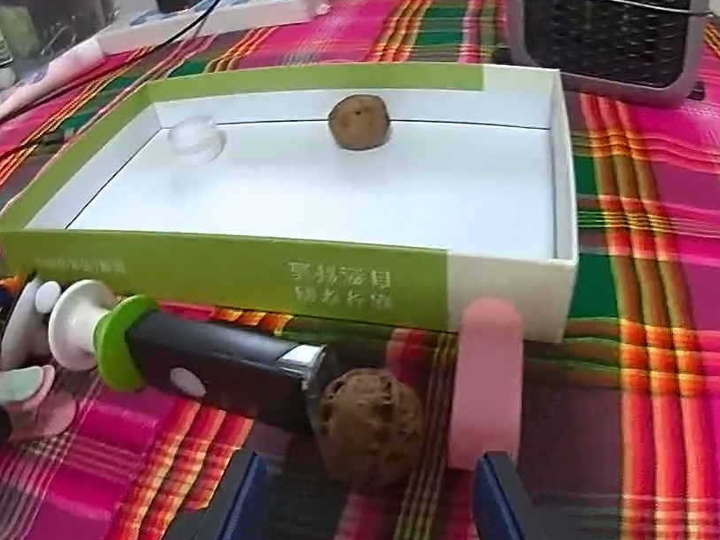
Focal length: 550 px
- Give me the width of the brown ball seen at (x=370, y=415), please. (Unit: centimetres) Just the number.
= 3
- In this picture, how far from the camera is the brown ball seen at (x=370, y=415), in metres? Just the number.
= 0.13
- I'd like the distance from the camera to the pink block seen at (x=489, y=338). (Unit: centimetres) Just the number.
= 15
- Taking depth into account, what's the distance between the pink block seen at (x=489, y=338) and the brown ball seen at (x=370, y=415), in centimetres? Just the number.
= 4
